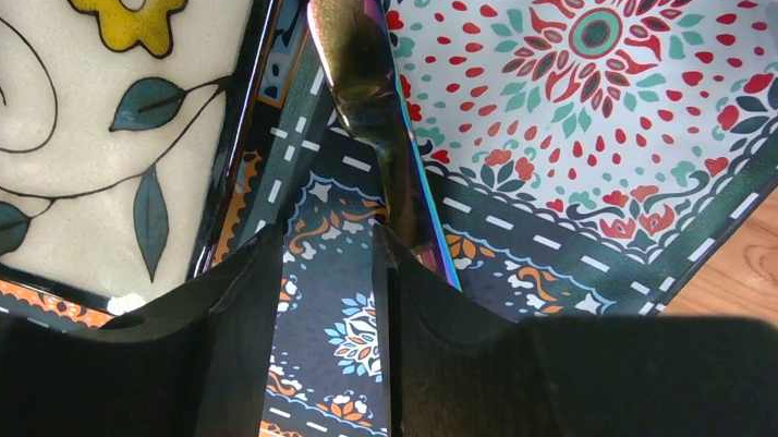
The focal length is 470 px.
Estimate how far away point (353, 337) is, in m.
0.170
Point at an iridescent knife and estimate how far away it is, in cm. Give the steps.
Position in the image: (348, 27)
Endpoints: (339, 117), (402, 100)
Apparent span = √((402 − 339)² + (117 − 100)²) = 65 px
Real span ≈ 1.8 cm
Distance = focal length × real span / apparent span = 470 × 1.8 / 65 = 13.0 cm
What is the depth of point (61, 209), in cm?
14.5
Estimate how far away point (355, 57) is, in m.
0.122
